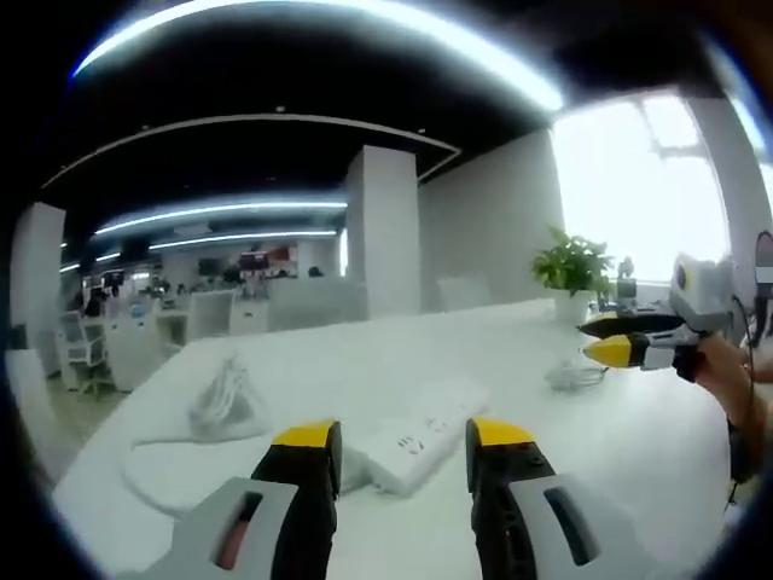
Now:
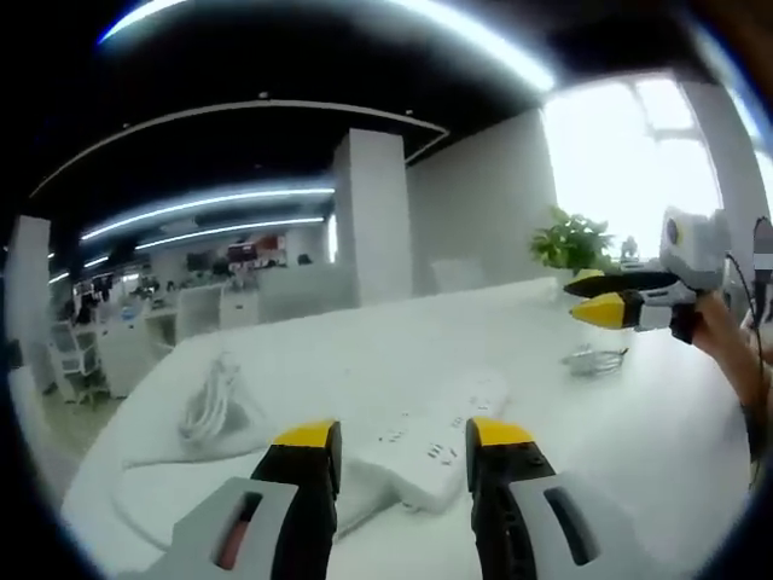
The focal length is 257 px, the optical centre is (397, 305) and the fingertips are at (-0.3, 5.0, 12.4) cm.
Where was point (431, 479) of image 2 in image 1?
[400, 465]
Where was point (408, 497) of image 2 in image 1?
[379, 479]
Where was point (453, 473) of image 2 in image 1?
[421, 462]
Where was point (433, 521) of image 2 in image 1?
[400, 502]
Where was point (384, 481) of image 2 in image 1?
[361, 466]
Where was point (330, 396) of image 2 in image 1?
[330, 399]
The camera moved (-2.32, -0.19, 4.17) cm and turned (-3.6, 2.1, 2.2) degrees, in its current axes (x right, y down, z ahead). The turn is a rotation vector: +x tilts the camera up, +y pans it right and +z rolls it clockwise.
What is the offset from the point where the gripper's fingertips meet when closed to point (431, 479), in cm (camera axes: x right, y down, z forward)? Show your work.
Match in image 1: (400, 465)
Lens distortion: too large to triangulate
Depth by eye ≈ 15.6 cm
Right of the camera ≈ 2.5 cm
Down from the camera ≈ 12.8 cm
From the fingertips = (right, down, depth) - fingertips = (2.5, 12.8, 15.6) - (-0.3, 5.0, 12.4) = (2.8, 7.8, 3.2) cm
Between the fingers? no
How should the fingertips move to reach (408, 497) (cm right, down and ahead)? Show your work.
Match in image 1: (379, 479)
Lens distortion: too large to triangulate
Depth by eye ≈ 14.9 cm
Right of the camera ≈ 0.8 cm
Down from the camera ≈ 14.1 cm
From the fingertips = (right, down, depth) - fingertips = (0.8, 14.1, 14.9) - (-0.3, 5.0, 12.4) = (1.1, 9.1, 2.5) cm
Between the fingers? no
